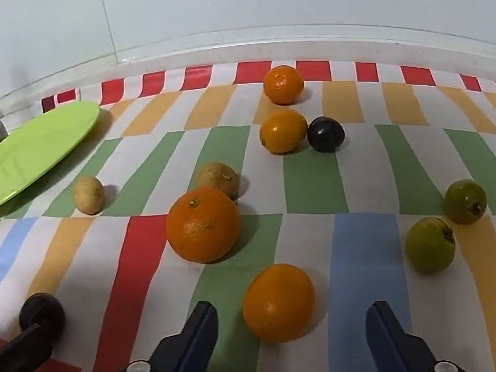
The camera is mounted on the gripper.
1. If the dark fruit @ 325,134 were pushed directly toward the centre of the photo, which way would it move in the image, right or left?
left
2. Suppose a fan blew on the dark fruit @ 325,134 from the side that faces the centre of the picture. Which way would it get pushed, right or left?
right
